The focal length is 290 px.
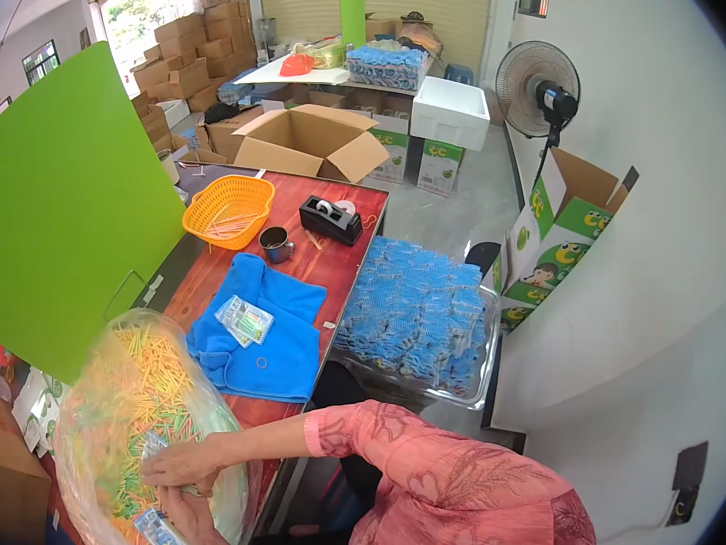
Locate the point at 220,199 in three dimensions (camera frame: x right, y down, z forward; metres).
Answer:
(-0.400, -0.209, 0.732)

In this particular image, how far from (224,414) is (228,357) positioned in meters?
0.126

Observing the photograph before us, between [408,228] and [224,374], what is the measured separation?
122.3 cm

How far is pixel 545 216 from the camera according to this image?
67.7 cm

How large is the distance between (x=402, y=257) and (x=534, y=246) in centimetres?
40.0

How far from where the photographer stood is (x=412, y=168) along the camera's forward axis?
162.4 cm

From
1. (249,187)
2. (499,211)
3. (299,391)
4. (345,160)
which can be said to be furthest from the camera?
(499,211)

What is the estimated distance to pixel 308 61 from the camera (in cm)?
134.2

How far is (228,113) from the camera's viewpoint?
1.585 meters

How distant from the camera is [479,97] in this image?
4.690 feet

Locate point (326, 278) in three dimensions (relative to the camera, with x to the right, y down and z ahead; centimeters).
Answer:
(-8.2, 1.3, 64.2)

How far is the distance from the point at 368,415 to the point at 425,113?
1.484 m

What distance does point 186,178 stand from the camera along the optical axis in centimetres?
84.5

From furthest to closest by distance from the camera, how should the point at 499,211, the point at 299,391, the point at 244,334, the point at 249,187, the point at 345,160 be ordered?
the point at 499,211 → the point at 345,160 → the point at 249,187 → the point at 244,334 → the point at 299,391

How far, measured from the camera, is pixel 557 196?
0.596m

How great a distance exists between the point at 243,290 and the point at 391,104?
5.170 feet

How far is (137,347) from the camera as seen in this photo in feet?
1.547

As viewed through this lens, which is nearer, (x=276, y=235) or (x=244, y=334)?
(x=244, y=334)

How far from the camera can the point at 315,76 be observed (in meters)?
1.370

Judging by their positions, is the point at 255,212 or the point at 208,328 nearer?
the point at 208,328

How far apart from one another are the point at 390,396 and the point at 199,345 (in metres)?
0.661

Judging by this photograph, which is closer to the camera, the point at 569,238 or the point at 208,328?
the point at 208,328

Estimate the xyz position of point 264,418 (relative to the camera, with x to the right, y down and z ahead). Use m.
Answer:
(-0.180, 0.275, 0.469)
